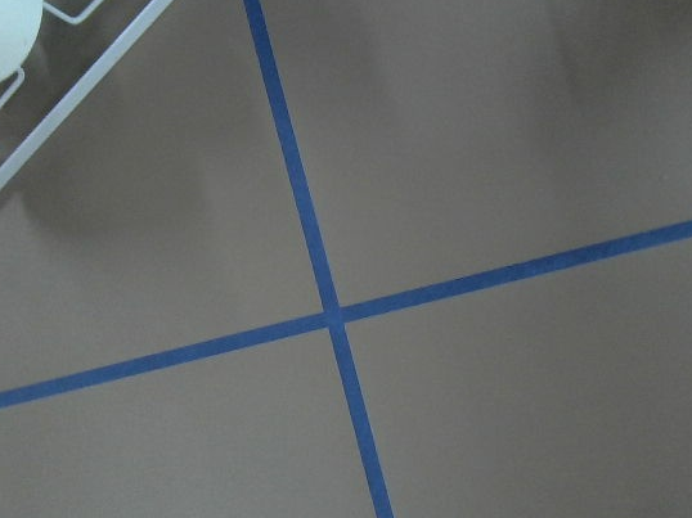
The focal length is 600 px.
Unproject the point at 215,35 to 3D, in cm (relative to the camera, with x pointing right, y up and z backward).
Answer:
(-7.9, 13.6, -36.5)

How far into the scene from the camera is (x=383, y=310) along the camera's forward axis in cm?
35.5

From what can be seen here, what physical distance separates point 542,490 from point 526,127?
0.696ft

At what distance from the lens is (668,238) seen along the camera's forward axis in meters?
0.342

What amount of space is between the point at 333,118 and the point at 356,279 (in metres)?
0.097

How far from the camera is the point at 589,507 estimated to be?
0.345 m

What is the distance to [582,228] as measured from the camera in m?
0.346

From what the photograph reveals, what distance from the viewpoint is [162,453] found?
36.7 cm

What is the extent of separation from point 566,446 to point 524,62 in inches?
8.87

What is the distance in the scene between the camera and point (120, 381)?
369 mm

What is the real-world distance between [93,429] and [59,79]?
0.717 feet

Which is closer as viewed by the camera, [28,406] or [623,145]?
[623,145]

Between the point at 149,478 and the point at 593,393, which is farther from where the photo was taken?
the point at 149,478

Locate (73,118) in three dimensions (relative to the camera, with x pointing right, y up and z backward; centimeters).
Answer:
(-16.8, 8.7, -37.2)

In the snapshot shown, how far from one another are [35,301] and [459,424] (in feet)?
0.890

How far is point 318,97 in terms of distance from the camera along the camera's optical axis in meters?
0.359

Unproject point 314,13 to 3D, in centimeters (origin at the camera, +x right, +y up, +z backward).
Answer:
(-1.9, 14.7, -35.9)

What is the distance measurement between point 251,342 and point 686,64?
30.0cm

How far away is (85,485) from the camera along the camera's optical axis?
0.371m

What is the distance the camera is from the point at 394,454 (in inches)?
13.97
